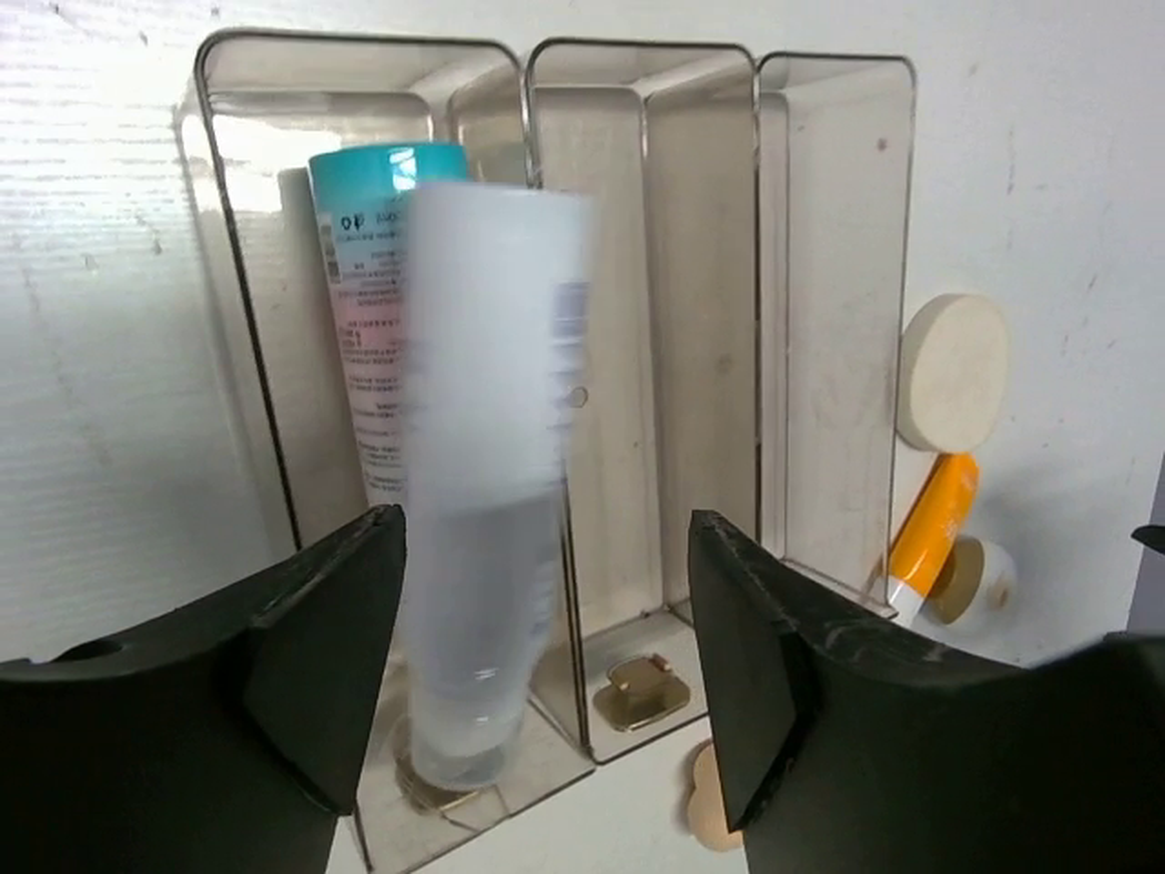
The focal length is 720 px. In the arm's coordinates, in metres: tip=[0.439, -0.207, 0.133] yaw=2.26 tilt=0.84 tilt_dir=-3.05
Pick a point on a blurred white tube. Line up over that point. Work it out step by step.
Blurred white tube: pixel (483, 457)
Going straight down, the gripper lands at: (464, 480)
Offset right in the picture ≈ 0.005 m
Offset up in the picture ≈ 0.005 m
Picture right, in the arm's axes = (cos(yaw), sin(yaw)) = (cos(2.26), sin(2.26)) = (-0.636, 0.772)
Picture up, in the arm's axes = (-sin(yaw), cos(yaw)) = (-0.772, -0.636)
Move = offset right × picture right + offset up × picture up = 0.005 × (-0.636, 0.772) + 0.005 × (-0.772, -0.636) = (-0.007, 0.001) m
New position = tip + move = (0.439, -0.207) + (-0.007, 0.001) = (0.432, -0.206) m
Length of the move = √((-0.007)² + 0.001²) = 0.007 m
Lined up to begin with (within 0.02 m)? 0.007 < 0.02, so yes
